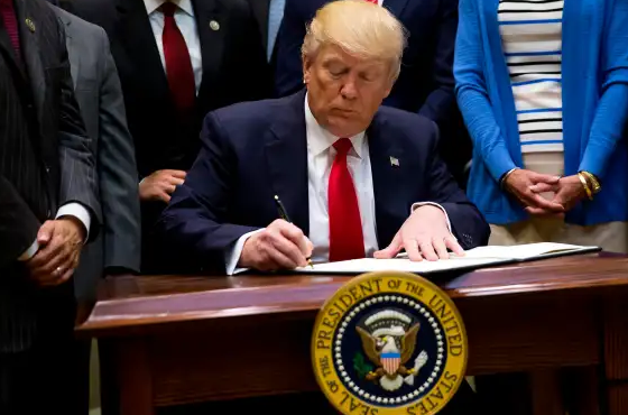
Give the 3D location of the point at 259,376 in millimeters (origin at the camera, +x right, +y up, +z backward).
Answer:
(-88, -273, -1579)

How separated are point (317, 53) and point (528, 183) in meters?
0.77

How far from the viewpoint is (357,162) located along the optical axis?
2.33 metres

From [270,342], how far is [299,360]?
2.2 inches

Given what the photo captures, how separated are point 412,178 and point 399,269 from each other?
2.50 feet

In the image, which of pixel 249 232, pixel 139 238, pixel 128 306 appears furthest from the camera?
pixel 139 238

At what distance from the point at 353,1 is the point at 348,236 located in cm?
55

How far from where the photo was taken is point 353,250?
2226mm

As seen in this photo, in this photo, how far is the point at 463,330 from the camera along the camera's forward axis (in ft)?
5.10

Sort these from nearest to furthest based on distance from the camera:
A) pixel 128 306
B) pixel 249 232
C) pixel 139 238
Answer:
pixel 128 306 < pixel 249 232 < pixel 139 238

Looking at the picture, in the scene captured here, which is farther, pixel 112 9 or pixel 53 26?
pixel 112 9

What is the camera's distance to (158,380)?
155cm

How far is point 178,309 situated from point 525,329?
0.58m

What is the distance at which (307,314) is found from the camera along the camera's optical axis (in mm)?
1546

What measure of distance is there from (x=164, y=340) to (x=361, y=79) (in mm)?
906

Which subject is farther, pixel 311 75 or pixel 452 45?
pixel 452 45

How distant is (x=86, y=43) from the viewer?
2508 millimetres

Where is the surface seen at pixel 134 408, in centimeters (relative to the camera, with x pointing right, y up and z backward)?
(-28, -31, -152)

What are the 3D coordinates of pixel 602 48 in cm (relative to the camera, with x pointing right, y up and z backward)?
(80, 44, -272)

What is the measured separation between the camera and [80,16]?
113 inches

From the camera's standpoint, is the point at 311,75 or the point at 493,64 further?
the point at 493,64

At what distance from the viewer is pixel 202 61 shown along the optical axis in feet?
9.36

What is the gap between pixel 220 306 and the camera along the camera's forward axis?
5.06 feet
